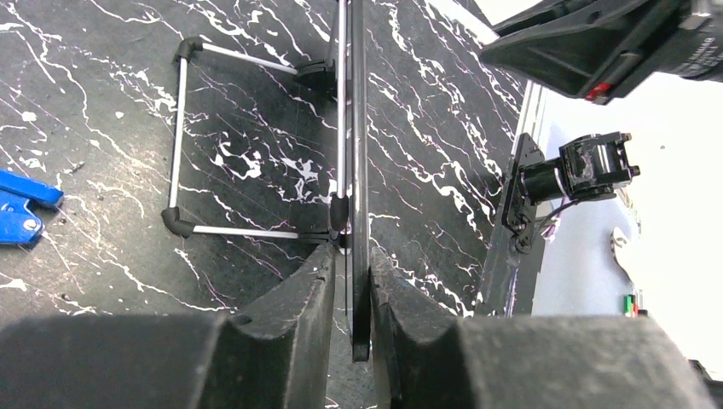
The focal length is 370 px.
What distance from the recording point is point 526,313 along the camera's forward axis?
52.4cm

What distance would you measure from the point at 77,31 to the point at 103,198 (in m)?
0.12

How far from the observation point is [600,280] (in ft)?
2.34

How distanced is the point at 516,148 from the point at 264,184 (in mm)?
458

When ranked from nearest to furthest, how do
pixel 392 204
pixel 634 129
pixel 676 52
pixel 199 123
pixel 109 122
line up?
pixel 676 52 → pixel 109 122 → pixel 199 123 → pixel 392 204 → pixel 634 129

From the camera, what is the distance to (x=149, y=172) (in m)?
0.26

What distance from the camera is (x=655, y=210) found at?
95.7 cm

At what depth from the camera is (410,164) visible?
17.20 inches

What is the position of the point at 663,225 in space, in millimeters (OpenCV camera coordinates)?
(801, 45, 943)

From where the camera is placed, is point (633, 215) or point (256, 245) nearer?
point (256, 245)

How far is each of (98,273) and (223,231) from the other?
8.4 cm

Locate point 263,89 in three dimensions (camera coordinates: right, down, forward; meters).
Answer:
(-0.083, -0.108, 0.334)

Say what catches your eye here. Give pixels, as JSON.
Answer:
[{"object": "wire stand", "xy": [179, 145]}]

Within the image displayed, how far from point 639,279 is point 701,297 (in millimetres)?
192

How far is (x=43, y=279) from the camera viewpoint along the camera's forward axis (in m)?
0.21

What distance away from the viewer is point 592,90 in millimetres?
262

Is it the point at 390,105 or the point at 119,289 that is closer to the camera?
the point at 119,289

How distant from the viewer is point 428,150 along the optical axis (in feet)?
1.52
